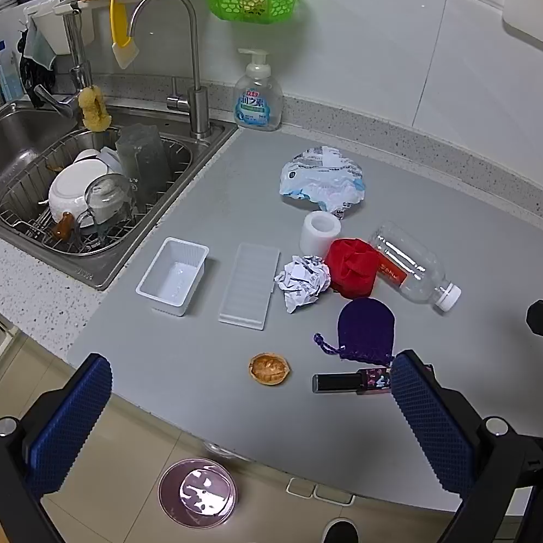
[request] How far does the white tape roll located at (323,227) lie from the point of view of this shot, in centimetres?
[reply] roughly 39.6 cm
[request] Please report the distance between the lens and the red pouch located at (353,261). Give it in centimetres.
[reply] roughly 33.6 cm
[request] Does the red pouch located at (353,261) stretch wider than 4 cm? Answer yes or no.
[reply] yes
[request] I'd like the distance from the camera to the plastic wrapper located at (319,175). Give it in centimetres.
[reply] roughly 42.9 cm
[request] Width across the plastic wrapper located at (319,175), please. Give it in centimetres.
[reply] roughly 11.4 cm
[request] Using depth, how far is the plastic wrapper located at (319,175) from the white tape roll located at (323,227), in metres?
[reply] roughly 0.080 m
